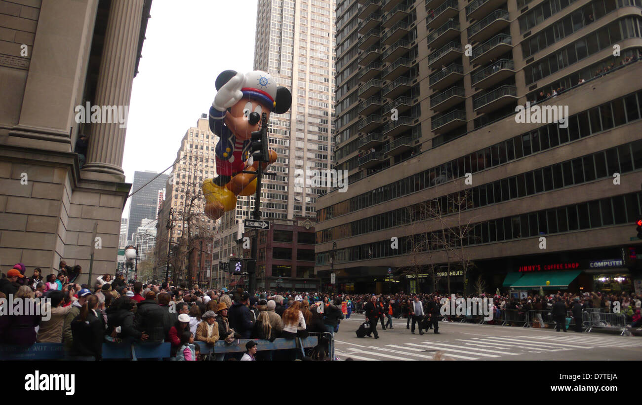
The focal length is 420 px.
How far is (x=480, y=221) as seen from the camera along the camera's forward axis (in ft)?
131

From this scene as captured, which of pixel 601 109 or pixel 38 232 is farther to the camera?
pixel 601 109

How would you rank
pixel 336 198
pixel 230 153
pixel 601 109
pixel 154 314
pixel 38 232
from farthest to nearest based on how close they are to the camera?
pixel 336 198, pixel 601 109, pixel 230 153, pixel 38 232, pixel 154 314

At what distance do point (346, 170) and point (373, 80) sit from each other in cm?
1549

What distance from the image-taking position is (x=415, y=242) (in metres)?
47.2

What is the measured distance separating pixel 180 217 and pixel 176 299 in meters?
48.5

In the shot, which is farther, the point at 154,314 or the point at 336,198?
the point at 336,198

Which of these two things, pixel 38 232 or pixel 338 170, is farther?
pixel 338 170

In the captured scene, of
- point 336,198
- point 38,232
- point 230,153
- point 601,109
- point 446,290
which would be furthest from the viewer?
point 336,198

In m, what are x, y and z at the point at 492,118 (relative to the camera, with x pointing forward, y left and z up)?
(43.72, -17.92, 8.82)

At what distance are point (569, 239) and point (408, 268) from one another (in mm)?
20102

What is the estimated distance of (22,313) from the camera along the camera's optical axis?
20.6 feet

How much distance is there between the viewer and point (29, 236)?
12094 millimetres

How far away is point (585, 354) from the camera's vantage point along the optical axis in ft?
43.3

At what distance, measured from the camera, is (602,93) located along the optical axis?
30344mm

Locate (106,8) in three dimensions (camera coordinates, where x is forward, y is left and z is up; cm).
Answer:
(2084, 1068, 966)

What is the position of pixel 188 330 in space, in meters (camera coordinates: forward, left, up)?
(8.11, 2.57, -2.49)

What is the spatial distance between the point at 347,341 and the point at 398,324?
11641 mm

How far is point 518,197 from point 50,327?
36.7 m

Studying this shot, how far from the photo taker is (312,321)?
38.1 ft

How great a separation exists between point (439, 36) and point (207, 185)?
3693 cm

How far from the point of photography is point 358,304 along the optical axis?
42.8 m

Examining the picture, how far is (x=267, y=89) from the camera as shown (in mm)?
24531
